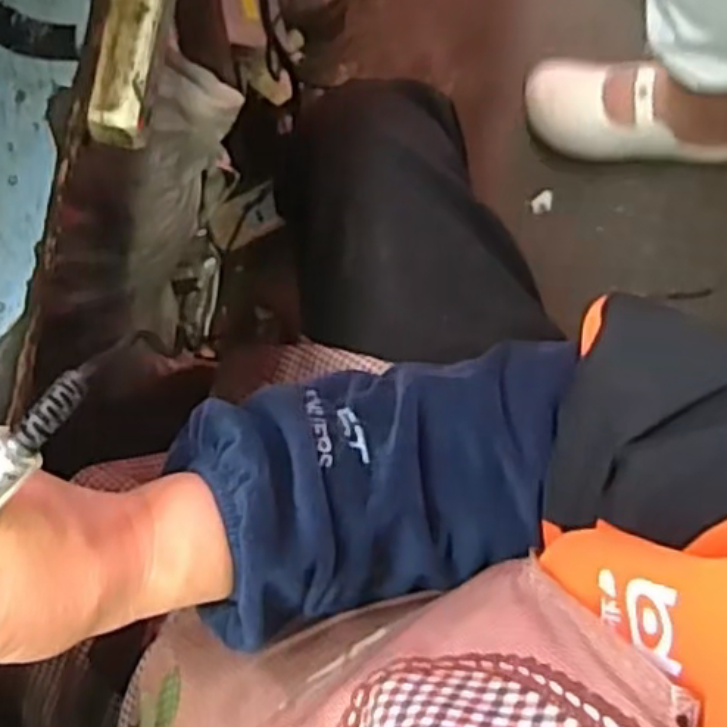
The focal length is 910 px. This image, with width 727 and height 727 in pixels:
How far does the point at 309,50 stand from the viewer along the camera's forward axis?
49.62 inches

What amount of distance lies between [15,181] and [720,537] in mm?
305

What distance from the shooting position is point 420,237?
0.655 meters

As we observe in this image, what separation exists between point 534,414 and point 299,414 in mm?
97

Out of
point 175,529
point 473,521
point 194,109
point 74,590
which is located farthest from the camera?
point 194,109

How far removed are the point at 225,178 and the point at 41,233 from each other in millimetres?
751

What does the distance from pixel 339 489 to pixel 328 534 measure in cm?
1.9

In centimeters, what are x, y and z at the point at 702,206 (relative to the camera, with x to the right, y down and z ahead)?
(41.1, -19.8, 124.4)

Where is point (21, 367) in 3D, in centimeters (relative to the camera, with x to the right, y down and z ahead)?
(-15.6, 0.2, 39.2)

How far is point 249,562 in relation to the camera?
1.127ft

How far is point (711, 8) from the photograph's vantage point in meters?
0.953

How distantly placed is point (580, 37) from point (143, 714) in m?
1.092

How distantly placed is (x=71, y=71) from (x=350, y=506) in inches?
8.91

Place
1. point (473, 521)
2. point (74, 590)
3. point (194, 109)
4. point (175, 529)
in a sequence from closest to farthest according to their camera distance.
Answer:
1. point (74, 590)
2. point (175, 529)
3. point (473, 521)
4. point (194, 109)

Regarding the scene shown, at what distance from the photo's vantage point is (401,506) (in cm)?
37.2

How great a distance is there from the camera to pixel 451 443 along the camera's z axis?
1.264ft

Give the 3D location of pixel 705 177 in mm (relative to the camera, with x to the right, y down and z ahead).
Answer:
(416, -235, 1246)

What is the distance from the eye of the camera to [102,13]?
1.351ft

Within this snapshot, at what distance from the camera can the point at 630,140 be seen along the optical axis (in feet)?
3.863

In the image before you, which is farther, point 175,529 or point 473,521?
point 473,521

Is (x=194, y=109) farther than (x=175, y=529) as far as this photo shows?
Yes

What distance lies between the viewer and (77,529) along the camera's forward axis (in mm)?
325
